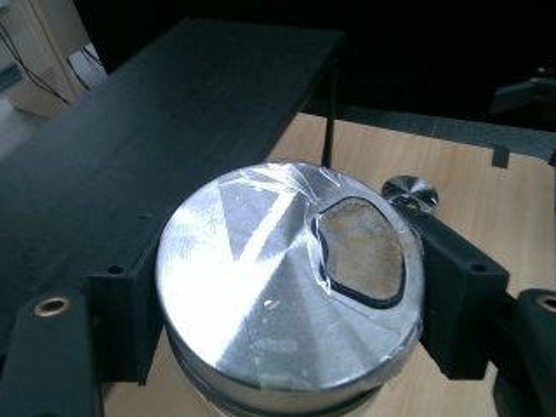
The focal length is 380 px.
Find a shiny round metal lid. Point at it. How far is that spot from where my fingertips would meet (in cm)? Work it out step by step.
Where the fingertips would meet: pixel (272, 233), depth ≈ 11.4 cm
Shiny round metal lid: pixel (289, 273), depth ≈ 7.7 cm
Forward = object depth − fingertip depth = 7.7 − 11.4 = -3.7 cm
Right of the fingertips ≈ 0.0 cm
Down from the fingertips ≈ 0.6 cm
Straight-line distance = √(forward² + right² + down²) = √((-3.7)² + 0.0² + 0.6²) = 3.7 cm
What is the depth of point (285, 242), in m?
0.08
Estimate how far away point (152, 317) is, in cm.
8.4
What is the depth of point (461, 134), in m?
1.52
